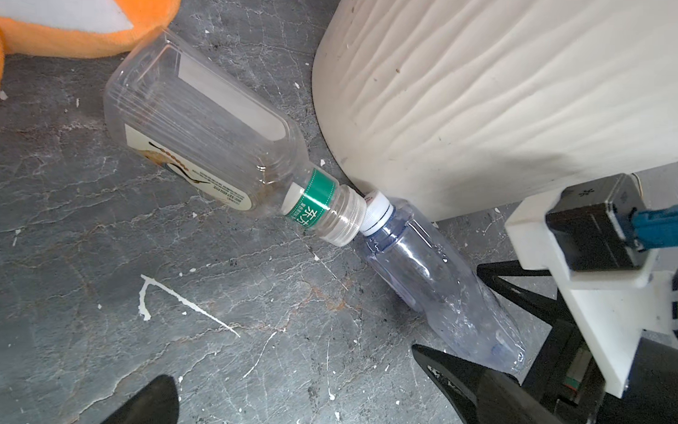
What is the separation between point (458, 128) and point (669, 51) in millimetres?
83

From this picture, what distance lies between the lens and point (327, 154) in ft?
0.900

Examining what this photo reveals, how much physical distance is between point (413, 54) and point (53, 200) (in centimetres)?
21.6

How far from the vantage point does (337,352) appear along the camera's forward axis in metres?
0.232

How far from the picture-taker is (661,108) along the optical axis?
13.0 cm

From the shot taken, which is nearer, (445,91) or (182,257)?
(445,91)

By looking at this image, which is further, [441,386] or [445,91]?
[441,386]

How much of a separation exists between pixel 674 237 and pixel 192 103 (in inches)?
8.53

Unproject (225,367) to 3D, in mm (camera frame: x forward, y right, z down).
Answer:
(192, -72, 92)

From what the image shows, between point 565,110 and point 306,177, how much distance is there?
13.8 centimetres

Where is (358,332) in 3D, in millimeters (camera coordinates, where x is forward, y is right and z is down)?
(245, 15, 89)

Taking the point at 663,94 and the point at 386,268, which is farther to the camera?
the point at 386,268

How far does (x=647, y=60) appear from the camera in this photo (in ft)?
0.387

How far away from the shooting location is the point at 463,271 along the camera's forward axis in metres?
0.246

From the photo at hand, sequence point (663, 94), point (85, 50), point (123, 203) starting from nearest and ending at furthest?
point (663, 94), point (85, 50), point (123, 203)

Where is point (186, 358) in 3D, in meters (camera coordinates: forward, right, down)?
(0.183, -0.093, 0.083)

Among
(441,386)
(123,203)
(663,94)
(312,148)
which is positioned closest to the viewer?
(663,94)

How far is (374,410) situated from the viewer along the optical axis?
23.5 cm

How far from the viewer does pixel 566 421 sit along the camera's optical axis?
0.471 ft

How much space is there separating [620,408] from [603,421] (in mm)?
12

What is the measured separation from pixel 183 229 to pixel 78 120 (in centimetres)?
8.6

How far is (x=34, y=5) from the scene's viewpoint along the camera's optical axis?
0.134 meters

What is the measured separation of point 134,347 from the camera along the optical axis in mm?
172
